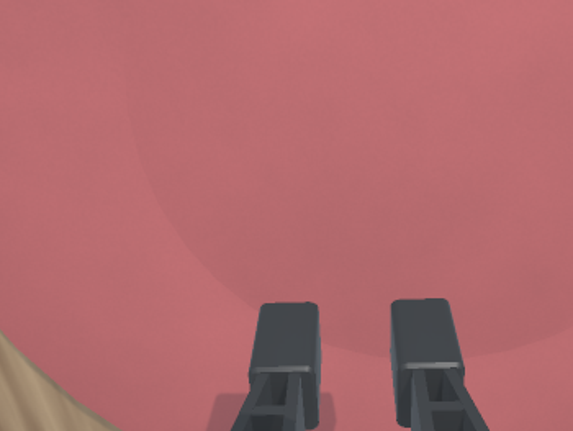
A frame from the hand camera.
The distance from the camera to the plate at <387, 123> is 152 mm.
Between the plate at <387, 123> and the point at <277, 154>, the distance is 27 mm.
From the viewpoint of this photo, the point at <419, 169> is 157 mm away.
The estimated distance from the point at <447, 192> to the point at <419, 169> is 9 mm.
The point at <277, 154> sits 159 mm from the camera.
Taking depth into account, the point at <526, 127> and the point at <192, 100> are 78 mm apart.
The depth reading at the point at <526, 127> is 149 mm.
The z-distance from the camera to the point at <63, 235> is 169 mm.
